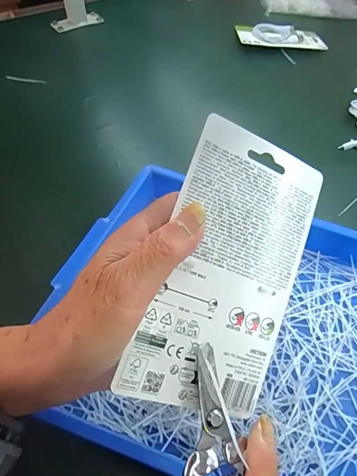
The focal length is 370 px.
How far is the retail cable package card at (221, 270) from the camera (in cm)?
23.8
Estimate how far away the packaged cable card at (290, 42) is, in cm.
74.5
